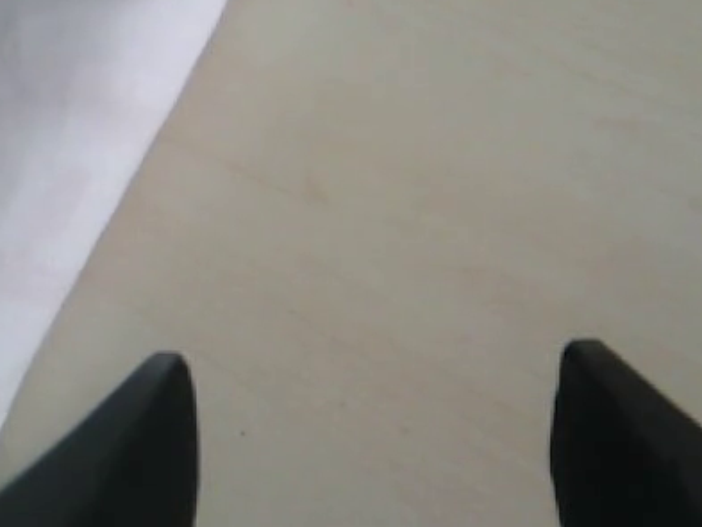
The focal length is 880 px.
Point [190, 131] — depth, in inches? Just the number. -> 10.7
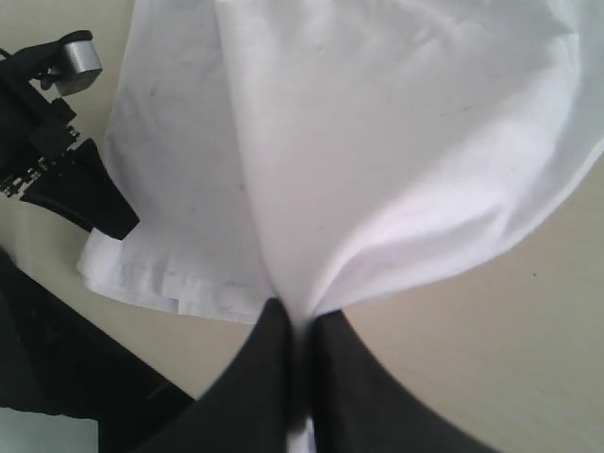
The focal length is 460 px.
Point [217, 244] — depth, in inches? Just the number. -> 14.0
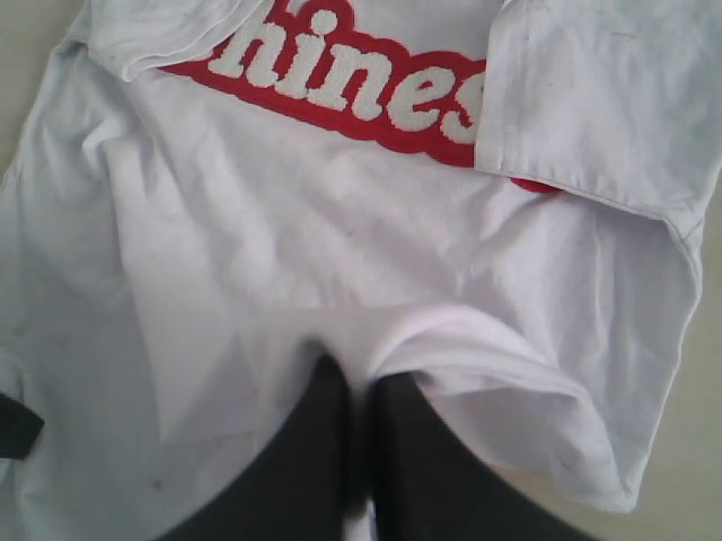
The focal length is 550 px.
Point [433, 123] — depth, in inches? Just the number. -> 12.2
